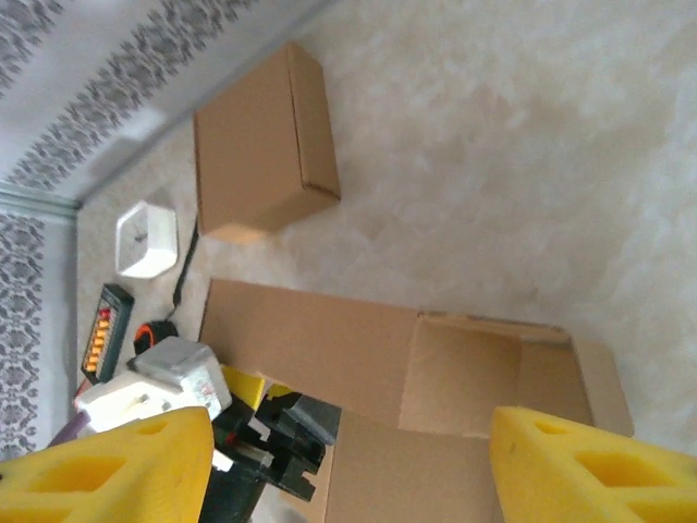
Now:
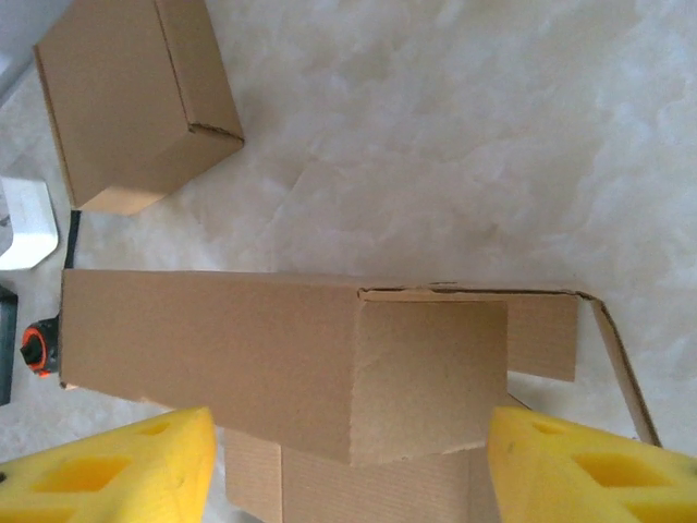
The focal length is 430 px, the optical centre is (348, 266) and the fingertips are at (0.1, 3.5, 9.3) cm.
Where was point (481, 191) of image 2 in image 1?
[528, 260]
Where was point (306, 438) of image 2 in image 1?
[370, 407]
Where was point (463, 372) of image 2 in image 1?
[484, 380]
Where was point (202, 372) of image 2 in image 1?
[306, 356]
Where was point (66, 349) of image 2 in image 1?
[205, 334]
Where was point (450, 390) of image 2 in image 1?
[473, 392]
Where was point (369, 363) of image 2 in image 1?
[420, 360]
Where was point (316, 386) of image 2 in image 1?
[382, 372]
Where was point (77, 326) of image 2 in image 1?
[215, 318]
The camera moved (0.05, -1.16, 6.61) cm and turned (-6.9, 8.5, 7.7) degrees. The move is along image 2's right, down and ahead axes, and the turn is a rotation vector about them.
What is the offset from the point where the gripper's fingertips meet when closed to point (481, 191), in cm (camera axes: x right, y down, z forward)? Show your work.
Match in image 1: (528, 260)
Lens distortion: small
With the camera's turn undone = (528, 260) rotated by (6.9, -8.5, -7.7) degrees = (453, 190)
Parallax in x = 453 - 481 = -28 px
Pixels from centre = 453 - 348 = 105 px
Depth = (focal length · move right - pixels from centre · move ahead) / parallax = (430 · 0.05 - 105 · 6.61) / (-28) = (21.5 - 694.05) / (-28) = -672.55 / (-28) = 24.0 cm
Right of the camera = (x - centre x) · depth / focal length = (481 - 348) · 24.0 / 430 = 7.4 cm
Down from the camera = (y - centre y) · depth / focal length = (191 - 266) · 24.0 / 430 = -4.2 cm
From the fingertips = (right, down, depth) - fingertips = (7.4, -4.2, 24.0) - (0.1, 3.5, 9.3) = (7.3, -7.7, 14.7) cm
Would the fingertips close on that exact spot? no
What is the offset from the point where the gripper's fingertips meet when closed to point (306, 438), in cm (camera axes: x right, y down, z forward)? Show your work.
Match in image 1: (370, 407)
Lens distortion: small
With the camera's turn undone = (370, 407) rotated by (6.9, -8.5, -7.7) degrees = (321, 352)
Parallax in y = 352 - 438 = -86 px
Pixels from centre = 352 - 266 = 86 px
Depth = (focal length · move down - pixels from centre · move ahead) / parallax = (430 · (-1.16) - 86 · 6.61) / (-86) = (-498.8 - 568.46) / (-86) = -1067.26 / (-86) = 12.4 cm
Right of the camera = (x - centre x) · depth / focal length = (306 - 348) · 12.4 / 430 = -1.2 cm
Down from the camera = (y - centre y) · depth / focal length = (438 - 266) · 12.4 / 430 = 5.0 cm
From the fingertips = (right, down, depth) - fingertips = (-1.2, 5.0, 12.4) - (0.1, 3.5, 9.3) = (-1.3, 1.5, 3.1) cm
Would the fingertips close on that exact spot? no
